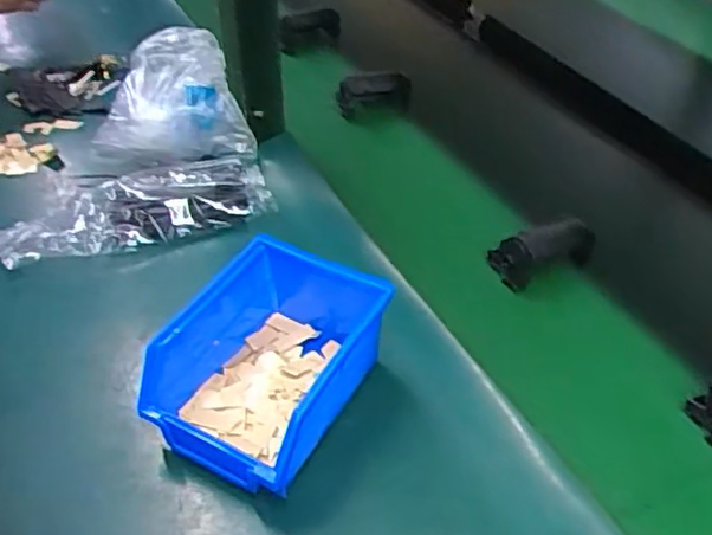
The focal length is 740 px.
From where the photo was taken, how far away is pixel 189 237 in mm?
619

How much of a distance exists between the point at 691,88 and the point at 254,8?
53.1cm

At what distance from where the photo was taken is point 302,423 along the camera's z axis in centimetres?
42.0

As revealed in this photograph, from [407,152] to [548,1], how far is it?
1.605 feet

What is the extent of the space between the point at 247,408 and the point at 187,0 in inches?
29.64

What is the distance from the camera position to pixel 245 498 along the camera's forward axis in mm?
453

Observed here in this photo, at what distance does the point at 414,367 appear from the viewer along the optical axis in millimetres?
510

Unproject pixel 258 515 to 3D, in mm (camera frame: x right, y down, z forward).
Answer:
(-59, 149, 445)

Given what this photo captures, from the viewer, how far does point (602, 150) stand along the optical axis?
0.749 meters

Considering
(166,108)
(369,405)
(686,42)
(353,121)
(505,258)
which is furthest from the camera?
(686,42)

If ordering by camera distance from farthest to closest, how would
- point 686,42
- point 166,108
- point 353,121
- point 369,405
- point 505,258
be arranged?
1. point 686,42
2. point 353,121
3. point 166,108
4. point 505,258
5. point 369,405

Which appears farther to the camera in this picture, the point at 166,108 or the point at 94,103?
the point at 94,103

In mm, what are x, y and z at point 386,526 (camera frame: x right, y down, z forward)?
(18, 152, 435)

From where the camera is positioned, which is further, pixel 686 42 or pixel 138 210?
pixel 686 42

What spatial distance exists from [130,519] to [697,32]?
88.0 cm

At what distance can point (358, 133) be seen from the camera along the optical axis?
2.461 ft

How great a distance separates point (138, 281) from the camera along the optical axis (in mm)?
625

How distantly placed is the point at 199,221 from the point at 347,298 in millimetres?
182

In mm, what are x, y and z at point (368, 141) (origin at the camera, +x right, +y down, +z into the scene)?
(12, -126, 738)

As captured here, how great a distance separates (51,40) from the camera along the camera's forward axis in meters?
0.937

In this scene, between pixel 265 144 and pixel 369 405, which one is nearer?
pixel 369 405

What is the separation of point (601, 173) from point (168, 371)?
1.534 feet

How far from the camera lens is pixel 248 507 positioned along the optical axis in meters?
0.449
